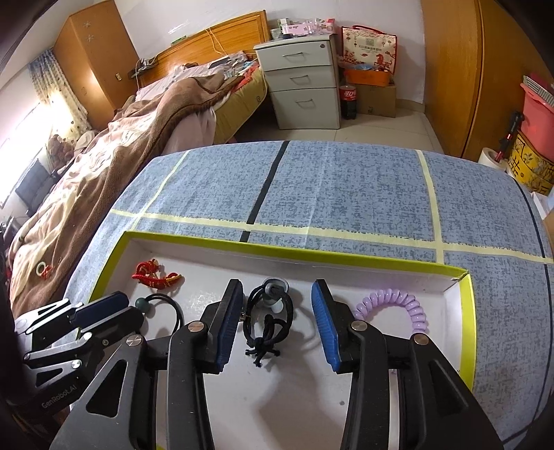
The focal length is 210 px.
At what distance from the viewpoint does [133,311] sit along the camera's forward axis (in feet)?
0.389

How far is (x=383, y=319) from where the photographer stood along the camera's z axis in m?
0.110

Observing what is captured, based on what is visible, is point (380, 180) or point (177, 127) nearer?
point (380, 180)

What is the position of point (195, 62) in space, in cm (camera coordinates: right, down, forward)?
(-65.0, -138.1, 122.9)

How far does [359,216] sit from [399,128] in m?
1.280

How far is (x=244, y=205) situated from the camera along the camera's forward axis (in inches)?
7.60

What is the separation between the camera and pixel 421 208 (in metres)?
0.145

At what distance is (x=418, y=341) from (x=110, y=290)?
234 mm

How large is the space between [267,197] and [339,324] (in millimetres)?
136

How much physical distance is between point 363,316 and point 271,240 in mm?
88

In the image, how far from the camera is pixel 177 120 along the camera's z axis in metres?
0.568

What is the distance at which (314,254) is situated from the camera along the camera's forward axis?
11.6 centimetres

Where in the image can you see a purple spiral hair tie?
(399, 301)

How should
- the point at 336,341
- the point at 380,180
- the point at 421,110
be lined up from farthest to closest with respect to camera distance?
the point at 421,110 → the point at 380,180 → the point at 336,341

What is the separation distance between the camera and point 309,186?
18.7 centimetres

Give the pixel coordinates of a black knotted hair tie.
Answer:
(267, 324)

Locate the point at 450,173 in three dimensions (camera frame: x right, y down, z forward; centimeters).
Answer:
(17.9, -6.0, 15.6)

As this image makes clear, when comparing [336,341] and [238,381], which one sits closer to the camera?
[336,341]

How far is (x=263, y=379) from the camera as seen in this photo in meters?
0.106

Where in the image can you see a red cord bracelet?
(154,274)
